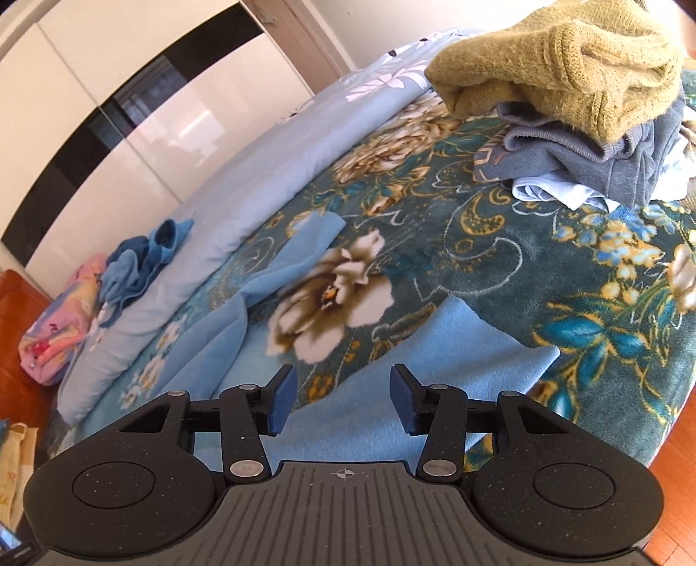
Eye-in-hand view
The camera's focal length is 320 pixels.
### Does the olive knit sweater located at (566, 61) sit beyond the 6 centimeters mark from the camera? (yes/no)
yes

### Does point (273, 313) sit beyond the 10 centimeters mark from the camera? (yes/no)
yes

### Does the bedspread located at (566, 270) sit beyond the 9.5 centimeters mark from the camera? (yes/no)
yes

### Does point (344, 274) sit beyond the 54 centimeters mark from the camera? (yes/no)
no

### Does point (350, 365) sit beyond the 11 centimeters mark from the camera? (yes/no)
yes

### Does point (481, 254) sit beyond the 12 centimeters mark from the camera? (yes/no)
yes

